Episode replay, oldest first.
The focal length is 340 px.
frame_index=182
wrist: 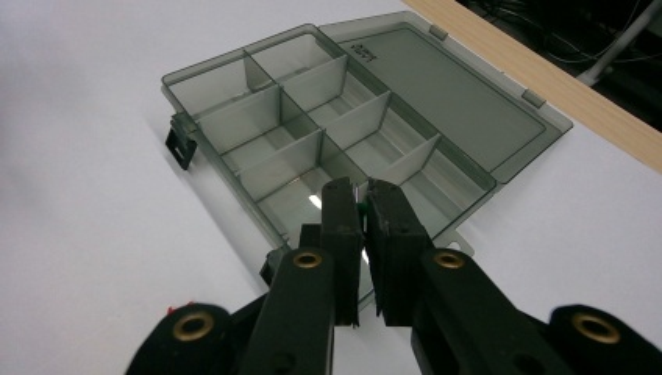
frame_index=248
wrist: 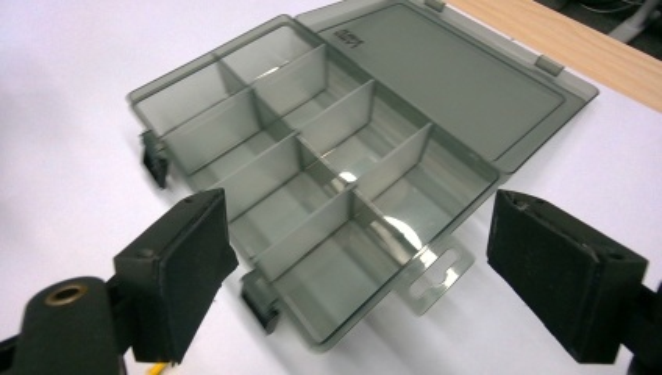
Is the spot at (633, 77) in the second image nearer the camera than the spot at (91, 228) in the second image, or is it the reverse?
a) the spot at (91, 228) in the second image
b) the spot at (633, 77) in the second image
a
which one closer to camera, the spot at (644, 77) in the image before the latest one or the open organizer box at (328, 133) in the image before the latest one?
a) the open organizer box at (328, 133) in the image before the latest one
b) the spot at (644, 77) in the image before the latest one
a
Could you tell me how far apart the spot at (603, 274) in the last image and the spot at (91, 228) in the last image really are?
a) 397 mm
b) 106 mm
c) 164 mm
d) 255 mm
d
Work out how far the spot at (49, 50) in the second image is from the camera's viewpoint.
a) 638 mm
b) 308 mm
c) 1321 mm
b
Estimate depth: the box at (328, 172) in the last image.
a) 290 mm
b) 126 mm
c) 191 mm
c
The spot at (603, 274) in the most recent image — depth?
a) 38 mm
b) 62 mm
b
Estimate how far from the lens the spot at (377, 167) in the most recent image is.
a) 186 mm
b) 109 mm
a
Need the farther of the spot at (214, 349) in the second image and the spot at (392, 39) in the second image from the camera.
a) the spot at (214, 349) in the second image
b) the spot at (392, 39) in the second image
b
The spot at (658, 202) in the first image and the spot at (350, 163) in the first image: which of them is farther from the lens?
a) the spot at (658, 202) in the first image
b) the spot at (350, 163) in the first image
a
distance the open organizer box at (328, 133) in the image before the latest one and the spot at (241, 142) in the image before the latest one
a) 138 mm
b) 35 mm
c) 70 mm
c
